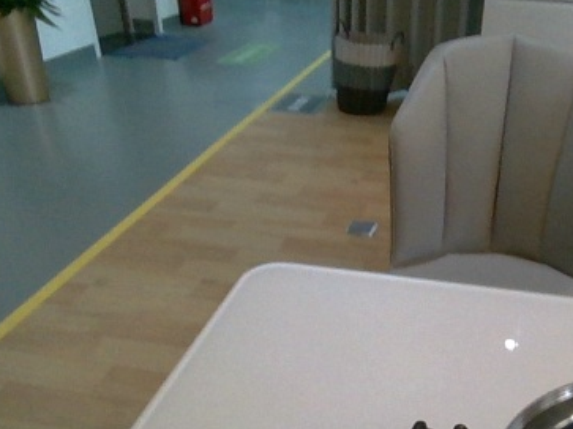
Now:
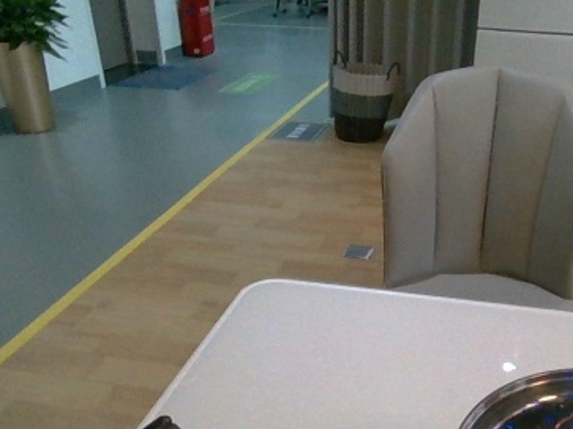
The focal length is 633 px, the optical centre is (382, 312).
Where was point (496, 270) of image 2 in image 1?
[507, 250]
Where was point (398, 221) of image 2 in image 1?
[406, 199]
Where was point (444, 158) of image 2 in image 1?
[454, 132]
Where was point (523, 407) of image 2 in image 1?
[570, 417]
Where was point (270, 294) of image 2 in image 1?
[273, 280]
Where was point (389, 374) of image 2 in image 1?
[403, 369]
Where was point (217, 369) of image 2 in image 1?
[216, 363]
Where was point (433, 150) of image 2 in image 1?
[443, 124]
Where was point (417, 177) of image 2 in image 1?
[426, 152]
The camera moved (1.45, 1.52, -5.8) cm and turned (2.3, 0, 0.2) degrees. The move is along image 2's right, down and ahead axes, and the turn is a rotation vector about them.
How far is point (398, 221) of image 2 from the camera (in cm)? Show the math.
In image 1: (406, 199)
Lens distortion: small
Corrected for the turn = (406, 199) rotated by (-2.3, 0, -0.2) degrees = (406, 225)
Shift in x = 406 - 398 = 8 px, too small to triangulate
Estimated depth ≈ 141.8 cm
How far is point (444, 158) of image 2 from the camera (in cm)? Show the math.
In image 1: (454, 132)
Lens distortion: small
Corrected for the turn = (454, 132) rotated by (-2.3, 0, -0.2) degrees = (453, 159)
Shift in x = 453 - 444 = 9 px, too small to triangulate
Estimated depth ≈ 142.7 cm
